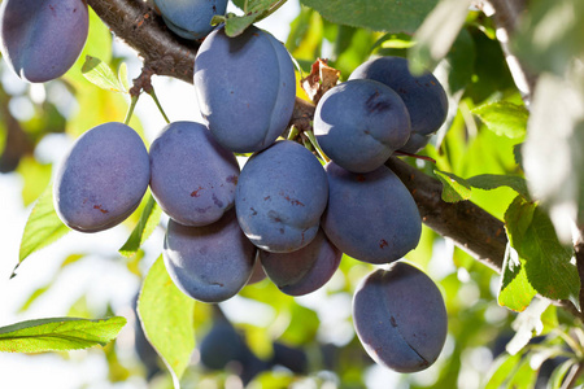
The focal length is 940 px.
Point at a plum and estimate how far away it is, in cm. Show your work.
Pixel: (244, 88)
Opposite edges: (236, 36), (255, 151)
Size in the image = √((255 - 236)² + (151 - 36)²) = 117 px
Actual size ≈ 4.5 cm
Depth = focal length × actual size / size in the image = 940 × 4.5 / 117 = 36.2 cm
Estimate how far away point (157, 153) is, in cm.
38.3
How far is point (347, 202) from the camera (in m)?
0.38
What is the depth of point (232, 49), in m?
0.37
